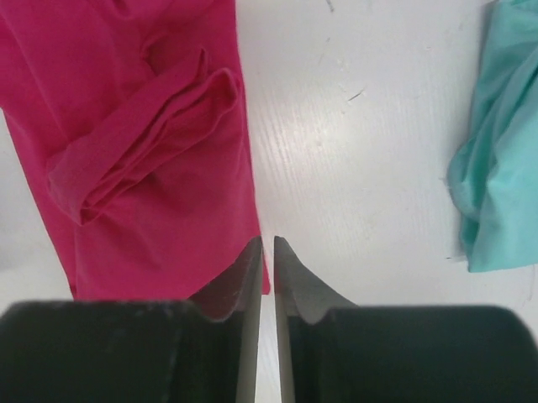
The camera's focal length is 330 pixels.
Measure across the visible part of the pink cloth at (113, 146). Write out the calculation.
Real size ≈ 16.5 cm
Endpoints: (19, 157), (246, 132)
Size in pixels = sqrt((246 - 19)^2 + (157 - 132)^2) = 228 px
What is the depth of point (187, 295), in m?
0.233
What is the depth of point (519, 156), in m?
0.230
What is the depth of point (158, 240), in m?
0.218
